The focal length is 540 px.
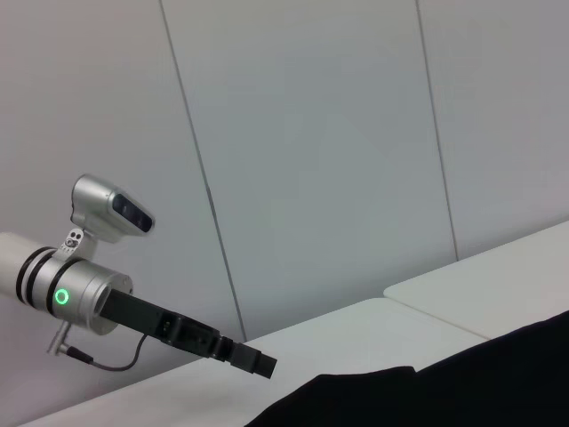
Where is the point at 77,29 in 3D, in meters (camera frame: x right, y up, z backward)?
(-0.275, 0.242, -0.707)

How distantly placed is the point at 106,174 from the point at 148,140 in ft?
0.243

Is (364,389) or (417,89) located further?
(417,89)

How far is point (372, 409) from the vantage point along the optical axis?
51.4 centimetres

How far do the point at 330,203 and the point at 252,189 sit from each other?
0.425 ft

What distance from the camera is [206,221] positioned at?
2.619 ft

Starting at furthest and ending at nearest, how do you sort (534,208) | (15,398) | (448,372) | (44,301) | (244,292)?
(534,208), (244,292), (15,398), (448,372), (44,301)

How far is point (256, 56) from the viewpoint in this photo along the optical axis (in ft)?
2.582

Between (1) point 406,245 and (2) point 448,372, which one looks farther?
(1) point 406,245

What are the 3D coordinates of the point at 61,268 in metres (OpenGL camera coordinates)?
(-0.206, -0.047, -0.491)

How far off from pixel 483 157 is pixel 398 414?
23.02 inches

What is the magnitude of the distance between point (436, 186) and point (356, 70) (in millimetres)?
241

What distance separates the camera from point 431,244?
3.047 ft

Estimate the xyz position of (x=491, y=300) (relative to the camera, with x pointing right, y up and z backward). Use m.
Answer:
(0.271, -0.113, -0.728)

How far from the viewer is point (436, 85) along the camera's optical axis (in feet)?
2.915

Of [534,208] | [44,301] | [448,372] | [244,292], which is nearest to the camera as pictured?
[44,301]

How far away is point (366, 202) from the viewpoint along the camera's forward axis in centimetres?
87.8

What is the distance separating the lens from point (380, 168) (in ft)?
2.879

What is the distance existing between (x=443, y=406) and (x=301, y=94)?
49.8cm

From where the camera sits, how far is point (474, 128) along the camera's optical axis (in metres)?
0.924

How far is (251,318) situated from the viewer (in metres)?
0.841

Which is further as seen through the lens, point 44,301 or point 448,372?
point 448,372

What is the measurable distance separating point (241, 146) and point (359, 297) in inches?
12.53
